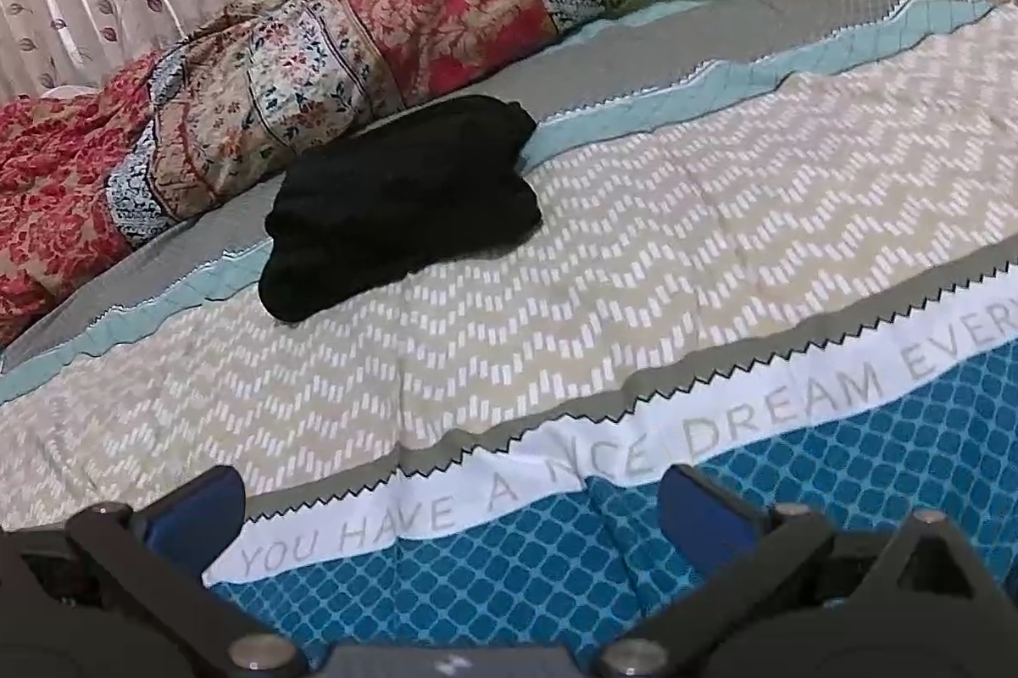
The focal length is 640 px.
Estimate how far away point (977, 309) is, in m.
0.210
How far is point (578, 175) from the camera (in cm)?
45.4
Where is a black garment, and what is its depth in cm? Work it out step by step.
Location: (408, 195)
Opposite edges: (273, 246), (516, 159)
Size in pixels = sqrt((516 - 273)**2 + (246 - 159)**2) = 258 px
Actual size ~ 19.4 cm
Distance from the camera = focal length * actual size / size in pixels = 640 * 19.4 / 258 = 48.1 cm
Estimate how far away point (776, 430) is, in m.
0.227
